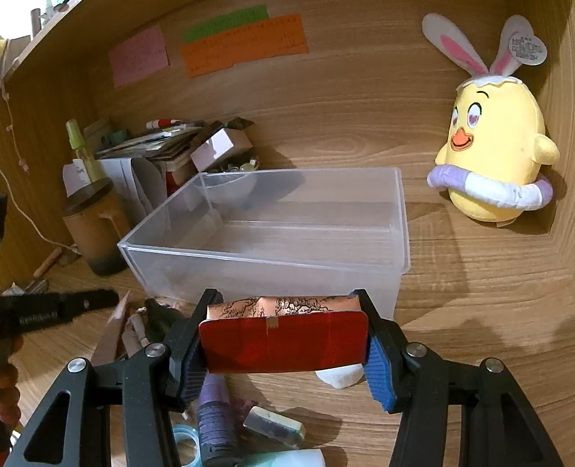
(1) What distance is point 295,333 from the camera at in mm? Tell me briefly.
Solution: 86 mm or so.
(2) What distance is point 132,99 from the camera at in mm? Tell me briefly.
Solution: 438 mm or so.
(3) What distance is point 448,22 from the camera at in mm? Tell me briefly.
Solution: 234 mm or so.
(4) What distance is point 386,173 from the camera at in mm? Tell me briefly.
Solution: 286 mm or so.
